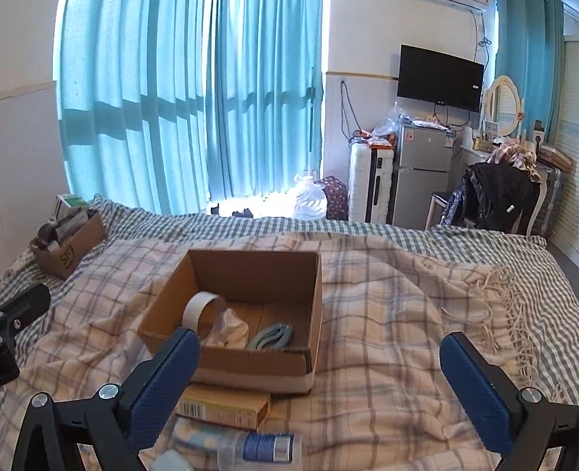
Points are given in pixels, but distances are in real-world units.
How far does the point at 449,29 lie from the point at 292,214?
1974mm

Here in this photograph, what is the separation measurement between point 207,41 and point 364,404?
246.9 centimetres

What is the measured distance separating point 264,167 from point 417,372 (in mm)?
2295

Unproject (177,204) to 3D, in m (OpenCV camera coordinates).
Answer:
(-0.751, -0.210, 1.834)

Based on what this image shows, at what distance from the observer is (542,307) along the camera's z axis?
0.41 meters

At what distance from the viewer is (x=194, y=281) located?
476mm

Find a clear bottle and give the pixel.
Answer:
(263,452)

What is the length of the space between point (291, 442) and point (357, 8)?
247.0 cm

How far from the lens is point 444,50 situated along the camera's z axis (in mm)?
1704

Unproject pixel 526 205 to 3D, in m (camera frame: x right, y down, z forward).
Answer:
(1.226, -0.173, 1.130)

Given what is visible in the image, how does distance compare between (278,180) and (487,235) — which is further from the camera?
(278,180)

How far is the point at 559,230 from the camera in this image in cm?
173.7

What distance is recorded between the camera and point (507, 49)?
153.0cm

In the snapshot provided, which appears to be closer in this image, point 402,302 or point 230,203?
point 402,302

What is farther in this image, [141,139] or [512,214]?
[141,139]

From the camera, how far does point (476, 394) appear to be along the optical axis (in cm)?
6.5

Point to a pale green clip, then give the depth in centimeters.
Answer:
[271, 336], 41.9 centimeters

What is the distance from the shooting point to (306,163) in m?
2.43

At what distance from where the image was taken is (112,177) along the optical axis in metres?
1.14
